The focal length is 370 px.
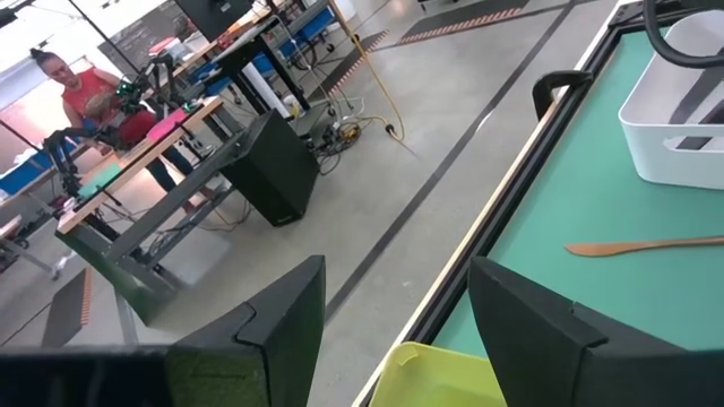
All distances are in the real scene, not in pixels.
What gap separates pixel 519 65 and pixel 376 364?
6.714 feet

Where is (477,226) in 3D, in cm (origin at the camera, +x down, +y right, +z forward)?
(2.3, 13.0, 42.3)

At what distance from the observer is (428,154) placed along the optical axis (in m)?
2.202

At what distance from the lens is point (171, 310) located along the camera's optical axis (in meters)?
2.447

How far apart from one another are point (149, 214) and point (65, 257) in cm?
303.8

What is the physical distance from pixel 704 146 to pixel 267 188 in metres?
2.181

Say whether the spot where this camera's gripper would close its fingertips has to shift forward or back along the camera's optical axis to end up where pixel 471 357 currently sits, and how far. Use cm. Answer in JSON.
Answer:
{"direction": "forward", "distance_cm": 17.2}

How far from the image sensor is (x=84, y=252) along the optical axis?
88.58 inches

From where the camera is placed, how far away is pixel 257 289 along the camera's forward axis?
83.52 inches

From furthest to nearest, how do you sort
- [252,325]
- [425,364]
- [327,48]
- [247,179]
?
[327,48] → [247,179] → [425,364] → [252,325]

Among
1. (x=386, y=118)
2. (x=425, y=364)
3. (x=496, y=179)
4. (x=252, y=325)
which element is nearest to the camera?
(x=252, y=325)

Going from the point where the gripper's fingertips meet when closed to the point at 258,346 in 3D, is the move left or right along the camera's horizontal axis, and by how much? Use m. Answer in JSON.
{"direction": "left", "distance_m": 0.027}

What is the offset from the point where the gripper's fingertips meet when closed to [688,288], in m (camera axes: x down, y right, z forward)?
(0.045, 0.243, 0.174)

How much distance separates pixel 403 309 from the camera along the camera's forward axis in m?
1.515

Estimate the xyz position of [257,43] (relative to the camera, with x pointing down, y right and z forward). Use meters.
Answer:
(-1.352, -0.891, 3.014)

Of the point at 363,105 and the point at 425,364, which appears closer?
the point at 425,364

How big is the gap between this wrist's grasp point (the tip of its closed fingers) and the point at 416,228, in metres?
1.716

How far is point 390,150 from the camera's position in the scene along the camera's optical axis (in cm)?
245.4

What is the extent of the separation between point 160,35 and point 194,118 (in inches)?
74.37

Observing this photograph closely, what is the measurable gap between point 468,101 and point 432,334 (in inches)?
89.05

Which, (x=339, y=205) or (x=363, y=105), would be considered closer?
(x=339, y=205)

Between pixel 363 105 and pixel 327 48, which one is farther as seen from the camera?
pixel 327 48

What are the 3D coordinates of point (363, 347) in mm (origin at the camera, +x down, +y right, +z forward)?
(570, -6, 1480)

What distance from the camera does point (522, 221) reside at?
41.6 cm

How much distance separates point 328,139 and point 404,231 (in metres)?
1.432

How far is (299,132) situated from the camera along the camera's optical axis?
333.1 centimetres

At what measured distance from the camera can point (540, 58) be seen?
2.301 metres
